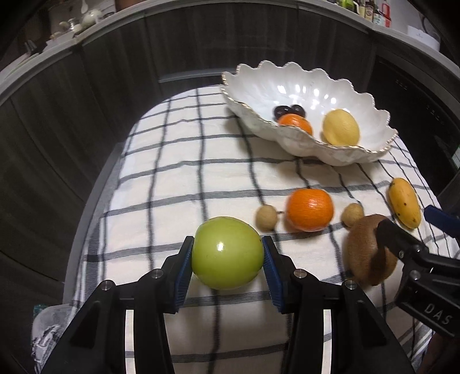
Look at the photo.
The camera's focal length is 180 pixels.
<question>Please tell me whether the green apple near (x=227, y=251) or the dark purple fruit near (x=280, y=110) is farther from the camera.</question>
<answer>dark purple fruit</answer>
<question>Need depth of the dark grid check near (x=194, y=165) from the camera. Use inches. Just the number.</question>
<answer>8.4</answer>
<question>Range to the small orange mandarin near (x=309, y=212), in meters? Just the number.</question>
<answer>0.132</answer>
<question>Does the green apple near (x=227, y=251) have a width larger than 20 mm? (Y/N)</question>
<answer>Y</answer>
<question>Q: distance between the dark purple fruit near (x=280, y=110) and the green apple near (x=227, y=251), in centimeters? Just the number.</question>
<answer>22.7</answer>
